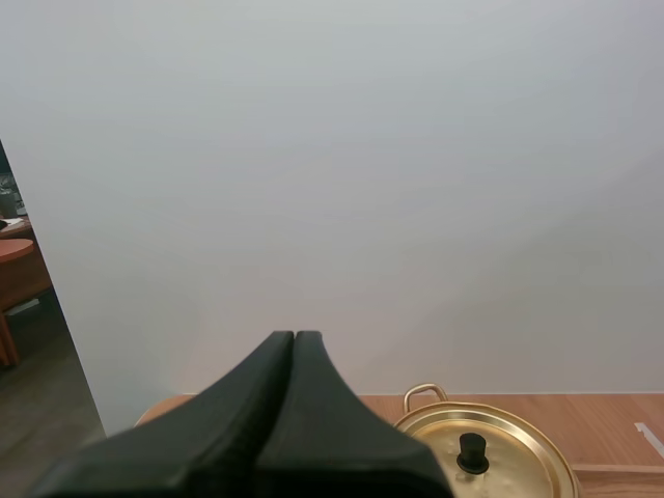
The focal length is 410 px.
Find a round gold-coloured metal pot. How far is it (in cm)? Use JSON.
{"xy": [520, 464], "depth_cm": 36.7}
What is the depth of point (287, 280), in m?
0.550
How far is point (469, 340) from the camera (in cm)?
55.3
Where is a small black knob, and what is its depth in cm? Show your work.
Position in the image: (473, 462)
Opposite edges: (473, 433), (473, 473)
Span in the image = 473 - 433 = 40 px
Actual span ≈ 3.3 cm
Distance = focal length × actual span / span in the image = 410 × 3.3 / 40 = 33.8 cm
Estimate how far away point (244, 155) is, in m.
0.498
